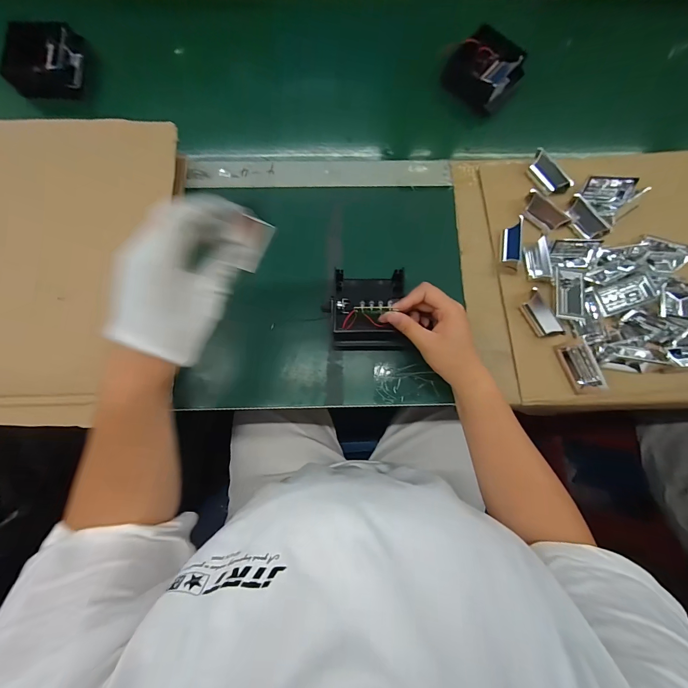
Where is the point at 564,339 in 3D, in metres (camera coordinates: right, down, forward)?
(0.277, -0.006, 0.423)

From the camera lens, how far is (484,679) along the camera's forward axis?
0.18 metres

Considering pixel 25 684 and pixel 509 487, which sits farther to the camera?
pixel 509 487

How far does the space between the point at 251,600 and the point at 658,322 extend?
55.2cm

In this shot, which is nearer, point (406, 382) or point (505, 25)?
point (406, 382)

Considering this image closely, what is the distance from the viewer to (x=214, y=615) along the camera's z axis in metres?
0.21

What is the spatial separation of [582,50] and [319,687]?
122.0 cm

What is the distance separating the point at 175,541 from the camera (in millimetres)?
317

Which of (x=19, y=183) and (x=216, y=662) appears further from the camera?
(x=19, y=183)

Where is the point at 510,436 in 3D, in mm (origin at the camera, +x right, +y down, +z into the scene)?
(181, 101, 366)

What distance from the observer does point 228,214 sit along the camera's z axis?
252mm

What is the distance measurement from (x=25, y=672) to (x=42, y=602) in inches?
2.05

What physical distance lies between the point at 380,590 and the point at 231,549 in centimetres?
11.3

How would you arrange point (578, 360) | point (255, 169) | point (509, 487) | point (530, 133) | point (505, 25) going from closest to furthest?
point (509, 487) < point (578, 360) < point (255, 169) < point (505, 25) < point (530, 133)

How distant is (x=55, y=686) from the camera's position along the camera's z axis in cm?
17.8

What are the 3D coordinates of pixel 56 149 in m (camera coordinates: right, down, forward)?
(-0.403, -0.273, 0.473)

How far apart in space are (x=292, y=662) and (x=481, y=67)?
70.2 cm

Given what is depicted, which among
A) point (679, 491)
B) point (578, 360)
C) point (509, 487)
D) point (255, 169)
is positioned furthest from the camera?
point (679, 491)

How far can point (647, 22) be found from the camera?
71.3 cm

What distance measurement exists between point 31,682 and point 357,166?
1.809ft

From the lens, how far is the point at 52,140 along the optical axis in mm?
464

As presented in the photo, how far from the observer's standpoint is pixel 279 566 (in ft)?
0.76

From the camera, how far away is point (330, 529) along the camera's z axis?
0.26 m
